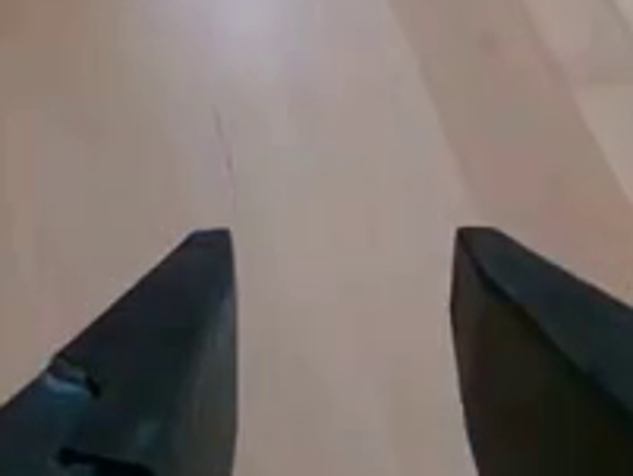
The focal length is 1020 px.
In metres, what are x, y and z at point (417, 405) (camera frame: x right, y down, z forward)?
(0.027, 0.046, 0.297)

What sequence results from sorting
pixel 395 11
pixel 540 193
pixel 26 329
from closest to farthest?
pixel 26 329 → pixel 540 193 → pixel 395 11

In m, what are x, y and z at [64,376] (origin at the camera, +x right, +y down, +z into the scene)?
(-0.018, 0.010, 0.073)

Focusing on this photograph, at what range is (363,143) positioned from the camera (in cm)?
35.2

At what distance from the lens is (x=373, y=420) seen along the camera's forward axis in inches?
11.60

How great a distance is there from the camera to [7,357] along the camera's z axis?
0.997 feet

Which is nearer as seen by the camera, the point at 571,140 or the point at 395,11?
the point at 571,140

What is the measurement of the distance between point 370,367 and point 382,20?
146 mm

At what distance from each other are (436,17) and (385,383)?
15.4 centimetres

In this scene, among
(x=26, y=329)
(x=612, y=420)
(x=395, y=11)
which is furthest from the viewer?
(x=395, y=11)

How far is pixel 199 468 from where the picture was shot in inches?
3.24

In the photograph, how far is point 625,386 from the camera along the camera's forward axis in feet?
0.242

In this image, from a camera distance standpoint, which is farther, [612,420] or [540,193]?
[540,193]

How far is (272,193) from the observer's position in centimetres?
33.9

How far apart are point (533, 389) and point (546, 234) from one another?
25.2cm

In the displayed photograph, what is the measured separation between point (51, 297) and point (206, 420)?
24.2 centimetres

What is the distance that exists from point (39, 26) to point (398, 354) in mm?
192

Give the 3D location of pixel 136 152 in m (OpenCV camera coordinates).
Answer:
(-0.062, -0.030, 0.349)

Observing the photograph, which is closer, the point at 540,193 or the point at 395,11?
the point at 540,193

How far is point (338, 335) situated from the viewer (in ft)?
1.015

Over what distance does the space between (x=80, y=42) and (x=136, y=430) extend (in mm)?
336

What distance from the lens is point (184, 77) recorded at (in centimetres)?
37.0

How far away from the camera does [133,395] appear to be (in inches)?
2.79
